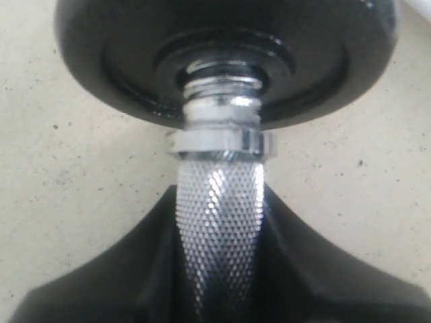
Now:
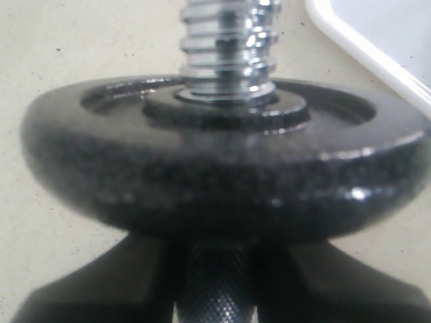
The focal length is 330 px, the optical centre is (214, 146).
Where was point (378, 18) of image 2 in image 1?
out of view
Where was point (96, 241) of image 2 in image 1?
[30, 275]
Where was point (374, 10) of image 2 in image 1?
out of view
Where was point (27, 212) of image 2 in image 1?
out of view
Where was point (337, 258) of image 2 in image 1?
on the gripper
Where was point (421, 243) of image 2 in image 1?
out of view
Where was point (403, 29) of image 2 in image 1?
out of view
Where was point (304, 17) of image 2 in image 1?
out of view
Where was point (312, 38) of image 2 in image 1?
out of view
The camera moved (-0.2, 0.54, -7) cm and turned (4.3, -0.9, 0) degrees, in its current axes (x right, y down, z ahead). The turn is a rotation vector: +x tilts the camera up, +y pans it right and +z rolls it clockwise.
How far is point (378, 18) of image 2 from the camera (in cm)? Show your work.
In image 1: out of view, so can't triangulate
Estimated depth ~ 22.8 cm
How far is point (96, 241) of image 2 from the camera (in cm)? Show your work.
In image 1: (30, 275)
Lens distortion: small
Without the rotation = (30, 275) rotated by (-4.3, 0.9, 0) degrees = (31, 303)
Shift in x = 31 - 96 = -65 px
Pixels from centre = 31 - 214 = -183 px
Depth = (focal length * move right - pixels from centre * move ahead) / shift = (330 * (-0.2) - (-183) * (-7)) / (-65) = (-66 - 1281) / (-65) = -1347 / (-65) = 20.7 cm
